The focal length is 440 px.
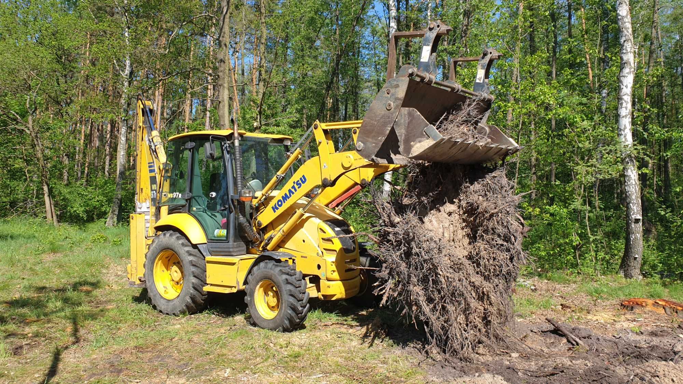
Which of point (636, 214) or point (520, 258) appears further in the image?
point (636, 214)

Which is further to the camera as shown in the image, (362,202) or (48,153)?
(48,153)

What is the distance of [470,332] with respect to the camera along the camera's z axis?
4.32 m

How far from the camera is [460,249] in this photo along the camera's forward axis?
15.1ft

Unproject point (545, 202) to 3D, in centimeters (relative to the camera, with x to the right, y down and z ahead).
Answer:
(480, 26, 1045)

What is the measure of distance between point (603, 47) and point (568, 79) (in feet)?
27.5

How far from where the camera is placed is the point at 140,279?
679 centimetres

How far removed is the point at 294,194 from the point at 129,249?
26.4 feet

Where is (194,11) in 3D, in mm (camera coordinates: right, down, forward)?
(-5067, -6212, 15281)

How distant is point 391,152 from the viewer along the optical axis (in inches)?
172

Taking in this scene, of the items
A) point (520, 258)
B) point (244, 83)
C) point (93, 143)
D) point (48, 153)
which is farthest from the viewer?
point (93, 143)

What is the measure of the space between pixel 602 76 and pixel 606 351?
12952 millimetres

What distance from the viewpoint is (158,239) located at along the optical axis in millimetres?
6383

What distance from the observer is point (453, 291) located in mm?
4273

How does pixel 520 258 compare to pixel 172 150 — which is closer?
pixel 520 258

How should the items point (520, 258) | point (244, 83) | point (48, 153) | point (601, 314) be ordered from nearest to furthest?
point (520, 258), point (601, 314), point (244, 83), point (48, 153)

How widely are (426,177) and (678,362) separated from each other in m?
2.90

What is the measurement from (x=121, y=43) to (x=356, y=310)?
13.1 metres

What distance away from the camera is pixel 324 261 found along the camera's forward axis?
530 cm

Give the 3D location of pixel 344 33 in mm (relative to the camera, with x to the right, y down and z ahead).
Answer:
(137, -8487, 23750)

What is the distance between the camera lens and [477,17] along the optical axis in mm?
11664

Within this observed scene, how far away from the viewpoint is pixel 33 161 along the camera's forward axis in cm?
1590

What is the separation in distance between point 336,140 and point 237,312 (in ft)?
43.3
